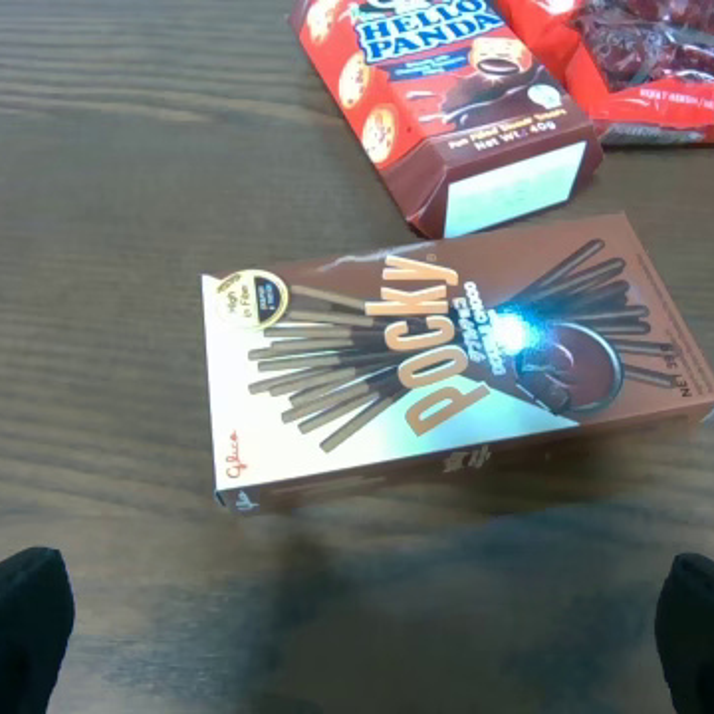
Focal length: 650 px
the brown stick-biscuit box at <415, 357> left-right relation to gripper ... right
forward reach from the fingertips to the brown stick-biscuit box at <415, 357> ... 103 millimetres
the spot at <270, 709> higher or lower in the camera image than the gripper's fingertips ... lower
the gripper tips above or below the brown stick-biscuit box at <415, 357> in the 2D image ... below
